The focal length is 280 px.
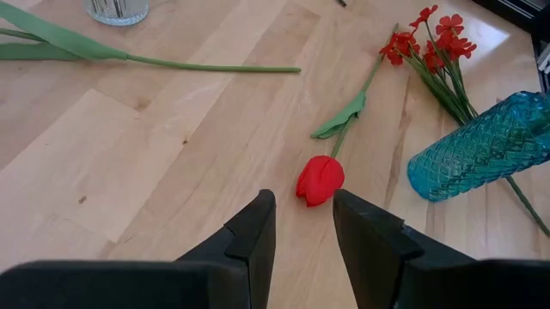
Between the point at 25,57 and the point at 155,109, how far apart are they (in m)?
0.112

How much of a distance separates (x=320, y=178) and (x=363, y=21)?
0.937ft

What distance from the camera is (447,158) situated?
0.254 metres

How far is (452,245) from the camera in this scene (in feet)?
0.888

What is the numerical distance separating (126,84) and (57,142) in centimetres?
7.4

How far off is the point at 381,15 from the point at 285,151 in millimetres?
300

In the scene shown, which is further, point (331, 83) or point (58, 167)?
point (331, 83)

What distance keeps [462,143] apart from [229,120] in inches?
8.16

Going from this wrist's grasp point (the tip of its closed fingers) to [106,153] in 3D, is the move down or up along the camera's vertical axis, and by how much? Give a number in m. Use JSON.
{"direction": "up", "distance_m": 0.022}

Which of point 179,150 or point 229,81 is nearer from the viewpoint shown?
point 179,150

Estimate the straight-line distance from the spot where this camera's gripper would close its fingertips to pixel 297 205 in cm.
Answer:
13.6

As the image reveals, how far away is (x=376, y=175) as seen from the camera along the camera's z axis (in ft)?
0.926

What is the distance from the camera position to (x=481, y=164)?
0.230 m

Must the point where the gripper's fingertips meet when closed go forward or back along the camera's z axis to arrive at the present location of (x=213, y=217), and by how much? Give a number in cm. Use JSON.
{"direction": "forward", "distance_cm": 11.0}

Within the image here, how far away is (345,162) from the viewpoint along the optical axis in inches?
10.95

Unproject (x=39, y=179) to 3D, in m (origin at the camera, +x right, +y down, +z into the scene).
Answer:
(-0.170, 0.016, 0.196)

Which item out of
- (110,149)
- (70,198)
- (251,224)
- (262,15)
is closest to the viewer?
(251,224)

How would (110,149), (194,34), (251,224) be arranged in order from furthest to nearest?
(194,34)
(110,149)
(251,224)

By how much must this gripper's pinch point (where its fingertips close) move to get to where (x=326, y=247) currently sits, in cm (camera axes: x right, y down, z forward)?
(3.1, 5.7, 12.4)

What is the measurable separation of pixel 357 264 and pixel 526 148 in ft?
0.657

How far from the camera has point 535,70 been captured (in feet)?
1.586

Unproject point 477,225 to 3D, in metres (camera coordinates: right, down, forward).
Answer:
(0.211, 0.072, 0.290)

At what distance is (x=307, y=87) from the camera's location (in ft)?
1.015

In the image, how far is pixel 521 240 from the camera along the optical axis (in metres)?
0.298

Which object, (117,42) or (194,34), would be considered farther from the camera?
(194,34)

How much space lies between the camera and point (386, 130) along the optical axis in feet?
1.032

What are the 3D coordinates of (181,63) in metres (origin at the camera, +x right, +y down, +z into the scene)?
(-0.095, -0.093, 0.275)
